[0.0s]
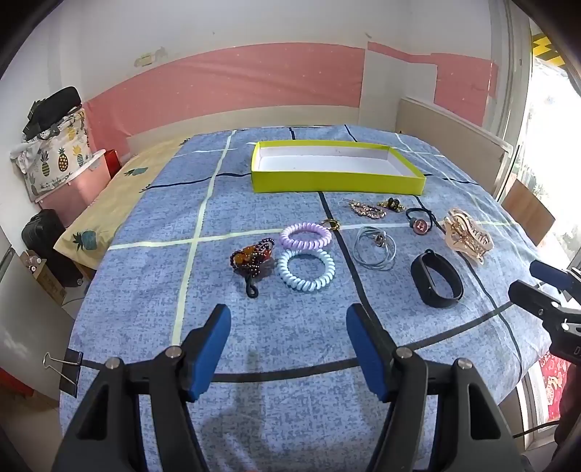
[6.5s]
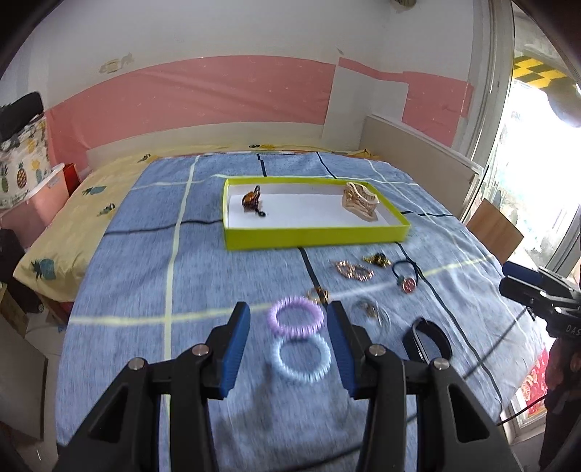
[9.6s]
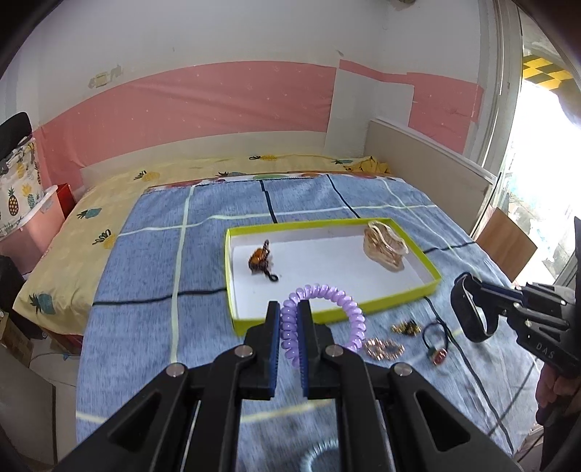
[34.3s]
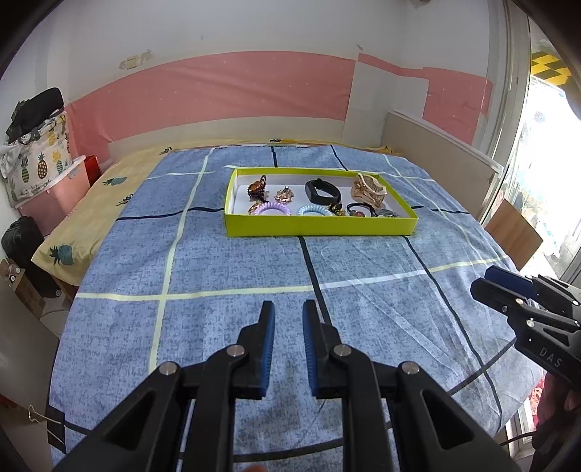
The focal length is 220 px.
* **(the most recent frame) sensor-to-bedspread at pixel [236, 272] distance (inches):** 9
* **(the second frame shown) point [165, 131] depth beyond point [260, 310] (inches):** 36
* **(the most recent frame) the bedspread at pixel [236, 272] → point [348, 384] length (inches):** 8
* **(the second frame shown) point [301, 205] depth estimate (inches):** 15
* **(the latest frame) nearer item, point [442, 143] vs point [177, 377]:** point [177, 377]
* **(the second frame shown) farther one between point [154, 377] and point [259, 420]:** point [259, 420]
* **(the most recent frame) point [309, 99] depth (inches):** 47
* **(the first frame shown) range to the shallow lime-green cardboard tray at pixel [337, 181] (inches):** 12
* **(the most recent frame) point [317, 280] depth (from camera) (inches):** 9
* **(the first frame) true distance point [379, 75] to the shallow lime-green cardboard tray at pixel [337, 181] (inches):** 57
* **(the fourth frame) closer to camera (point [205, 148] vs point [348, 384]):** point [348, 384]
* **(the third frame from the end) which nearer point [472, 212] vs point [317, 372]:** point [317, 372]
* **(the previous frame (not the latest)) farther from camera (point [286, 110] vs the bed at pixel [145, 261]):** point [286, 110]
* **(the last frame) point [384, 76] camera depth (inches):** 42
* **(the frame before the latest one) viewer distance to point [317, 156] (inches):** 56
